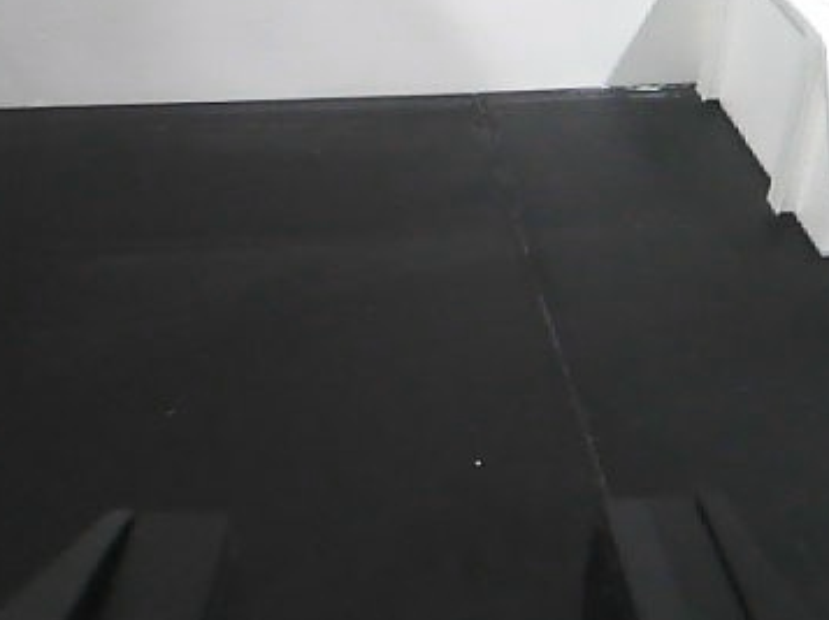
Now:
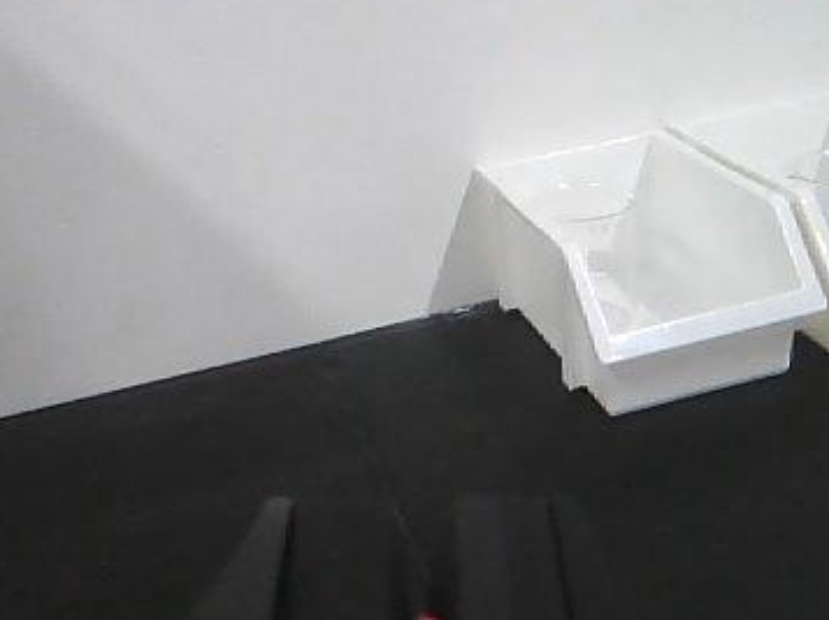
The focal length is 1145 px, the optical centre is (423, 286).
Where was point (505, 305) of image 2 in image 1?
[703, 92]
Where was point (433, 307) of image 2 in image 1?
[615, 78]
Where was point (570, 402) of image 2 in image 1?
[771, 229]
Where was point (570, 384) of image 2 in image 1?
[776, 207]
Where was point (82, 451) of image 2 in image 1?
[191, 164]
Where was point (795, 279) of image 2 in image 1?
out of view
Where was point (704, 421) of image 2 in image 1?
out of view
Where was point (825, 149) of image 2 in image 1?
out of view
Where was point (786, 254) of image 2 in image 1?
out of view
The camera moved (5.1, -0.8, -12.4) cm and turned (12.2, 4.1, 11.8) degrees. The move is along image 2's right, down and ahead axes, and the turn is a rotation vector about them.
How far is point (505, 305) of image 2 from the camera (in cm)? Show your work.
Match in image 1: (703, 92)
Lens distortion: small
Without the rotation = (703, 92) rotated by (-12.2, -4.1, -11.8) degrees = (594, 294)
Parallax in x = 594 − 505 = 89 px
Pixels from centre = 594 − 423 = 171 px
Depth = (focal length × move right − pixels from centre × move ahead) ÷ parallax = (1145 × 5.1 − 171 × (-12.4)) ÷ 89 = (5839.5 − (-2120.4)) ÷ 89 = 7959.9 ÷ 89 = 89.4 cm
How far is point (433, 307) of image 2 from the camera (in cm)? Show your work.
Match in image 1: (615, 78)
Lens distortion: small
Without the rotation = (615, 78) rotated by (-12.2, -4.1, -11.8) degrees = (509, 298)
Parallax in x = 509 − 433 = 76 px
Pixels from centre = 509 − 423 = 86 px
Depth = (focal length × move right − pixels from centre × move ahead) ÷ parallax = (1145 × 5.1 − 86 × (-12.4)) ÷ 76 = (5839.5 − (-1066.4)) ÷ 76 = 6905.9 ÷ 76 = 90.9 cm
